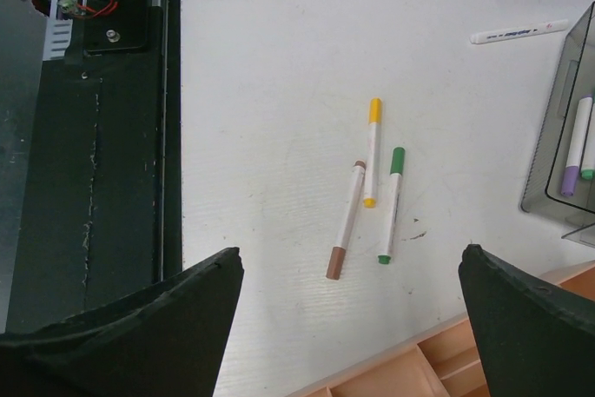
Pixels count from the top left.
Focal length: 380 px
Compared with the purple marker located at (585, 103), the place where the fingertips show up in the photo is lower.
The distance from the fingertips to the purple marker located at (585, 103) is 38.6 cm.
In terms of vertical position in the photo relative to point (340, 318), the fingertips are further up.
